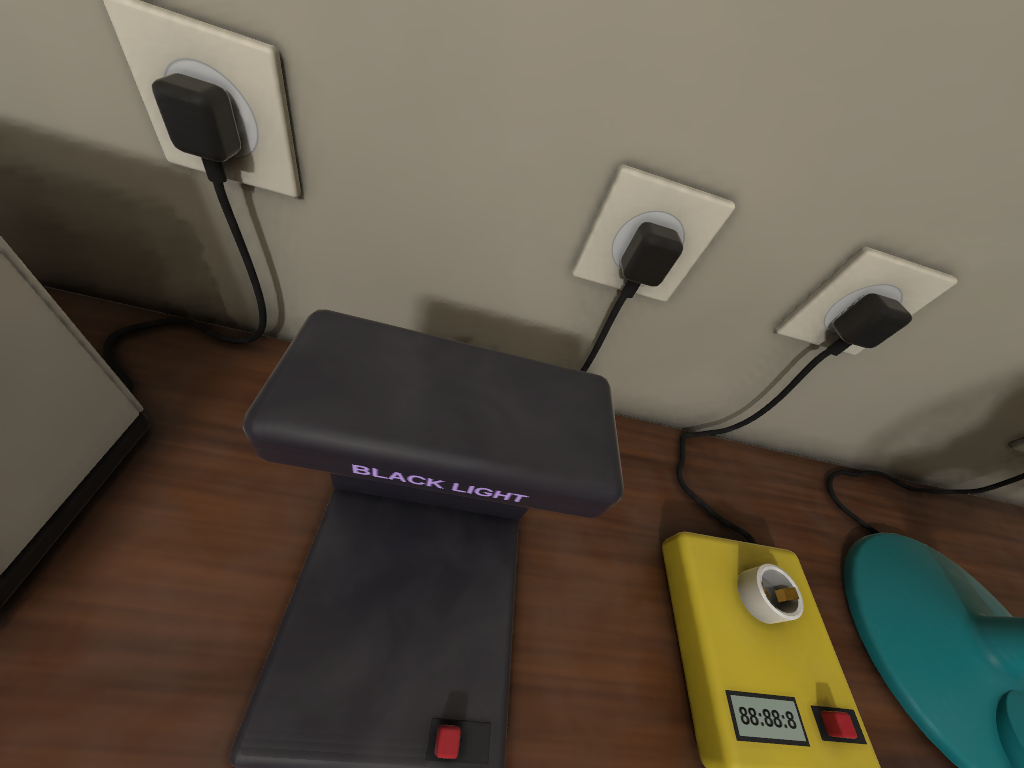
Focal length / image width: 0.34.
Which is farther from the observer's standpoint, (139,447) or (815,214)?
(139,447)

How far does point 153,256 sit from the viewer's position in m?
0.32

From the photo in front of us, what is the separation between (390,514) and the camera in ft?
0.94

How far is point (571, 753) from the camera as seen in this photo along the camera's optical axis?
245 millimetres

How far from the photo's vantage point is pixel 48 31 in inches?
8.37

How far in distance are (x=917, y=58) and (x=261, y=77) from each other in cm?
35.3

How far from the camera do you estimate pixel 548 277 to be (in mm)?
312

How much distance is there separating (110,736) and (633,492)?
15.25 inches

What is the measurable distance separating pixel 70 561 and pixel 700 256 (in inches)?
18.62

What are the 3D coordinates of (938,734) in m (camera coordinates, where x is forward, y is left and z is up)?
(0.301, -0.338, -0.278)

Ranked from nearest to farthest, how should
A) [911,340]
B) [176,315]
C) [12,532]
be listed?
[12,532] → [911,340] → [176,315]

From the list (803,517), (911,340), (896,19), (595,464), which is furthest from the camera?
(803,517)

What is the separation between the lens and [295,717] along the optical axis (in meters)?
0.21

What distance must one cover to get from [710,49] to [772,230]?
0.13 m

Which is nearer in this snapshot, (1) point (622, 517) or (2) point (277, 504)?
(2) point (277, 504)

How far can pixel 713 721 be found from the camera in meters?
0.25

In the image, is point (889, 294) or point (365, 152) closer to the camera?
point (365, 152)

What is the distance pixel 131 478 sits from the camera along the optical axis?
10.80 inches

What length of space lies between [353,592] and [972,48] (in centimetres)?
46.2

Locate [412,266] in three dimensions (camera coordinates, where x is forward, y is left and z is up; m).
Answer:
(0.313, 0.082, 0.097)

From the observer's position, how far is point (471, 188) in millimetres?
262

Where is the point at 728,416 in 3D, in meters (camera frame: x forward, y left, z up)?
(0.437, -0.249, -0.037)

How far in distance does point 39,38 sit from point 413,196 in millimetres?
215
